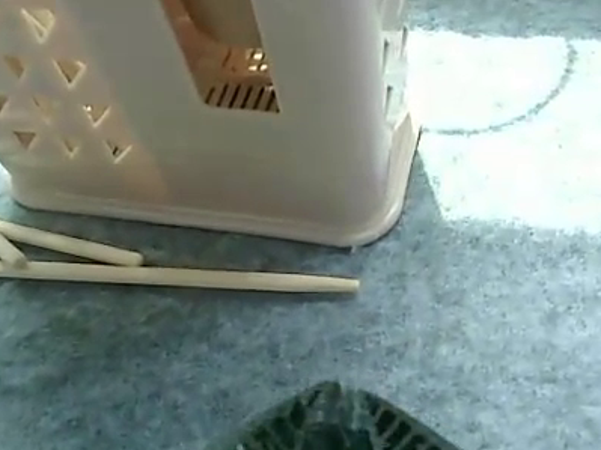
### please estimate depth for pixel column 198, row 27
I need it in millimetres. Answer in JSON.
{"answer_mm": 177}

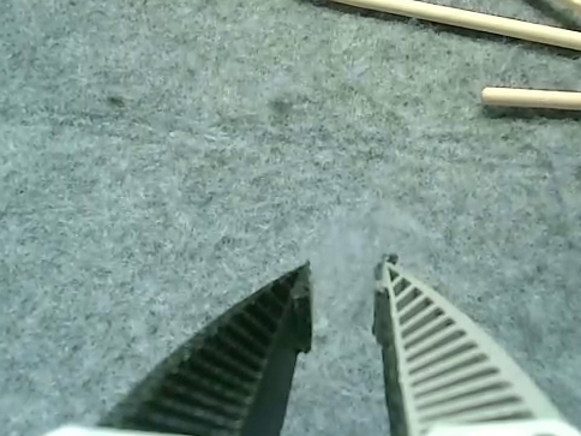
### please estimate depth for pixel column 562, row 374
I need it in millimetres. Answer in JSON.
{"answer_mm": 155}

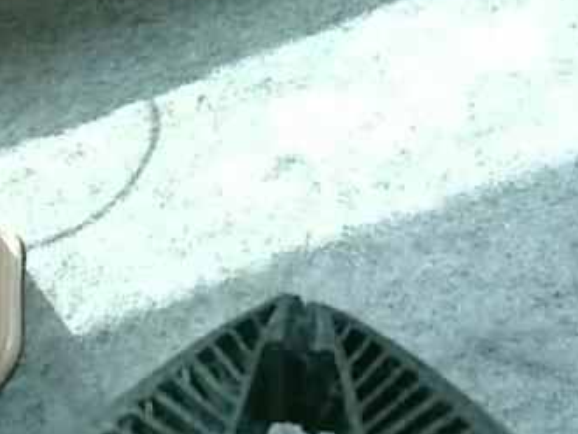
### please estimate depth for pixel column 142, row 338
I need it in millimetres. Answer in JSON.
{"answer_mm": 254}

